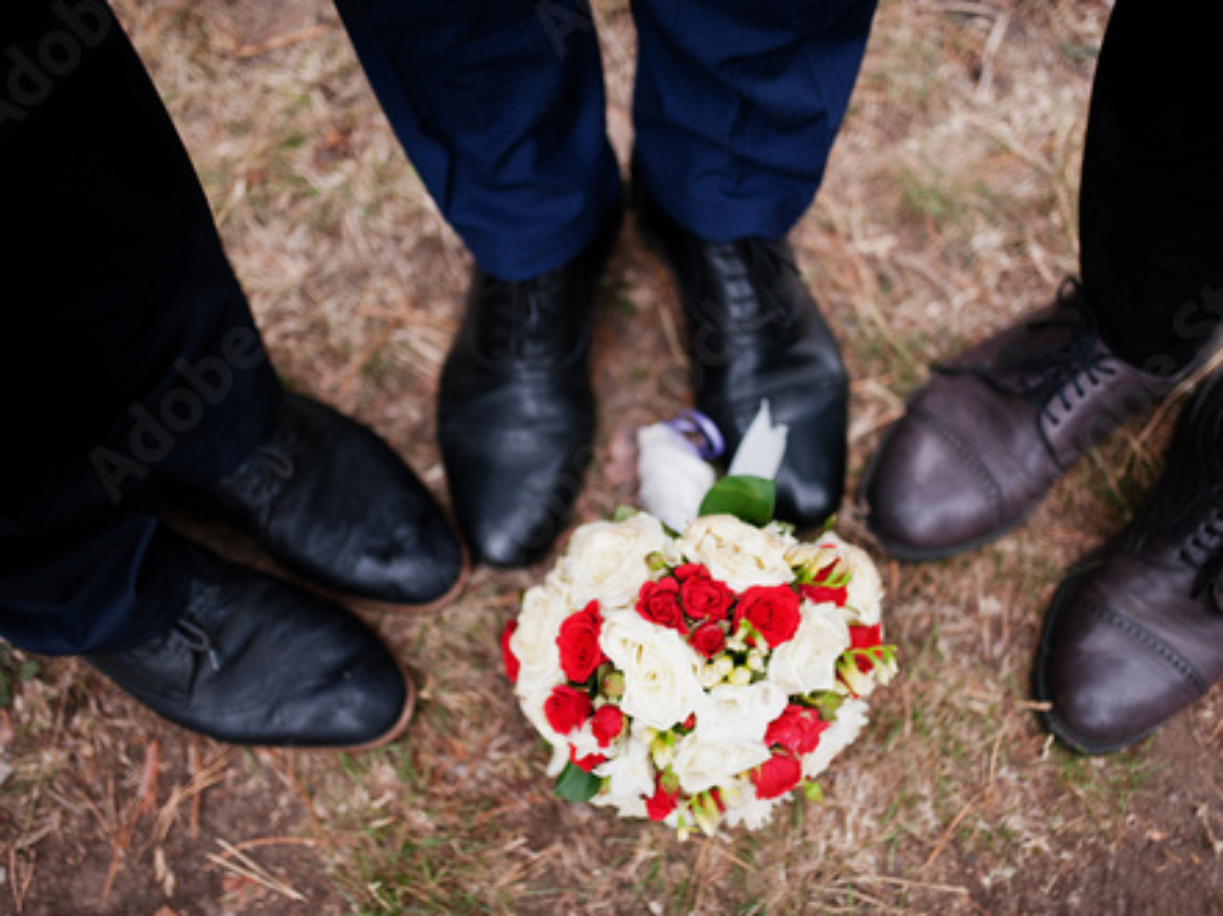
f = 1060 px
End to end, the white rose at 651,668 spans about 2.3 inches.
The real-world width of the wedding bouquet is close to 7.2 inches.
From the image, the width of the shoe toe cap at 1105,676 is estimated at 4.0 inches.
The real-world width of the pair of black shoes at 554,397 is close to 9.3 inches.
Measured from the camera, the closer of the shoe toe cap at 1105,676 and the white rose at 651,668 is the white rose.
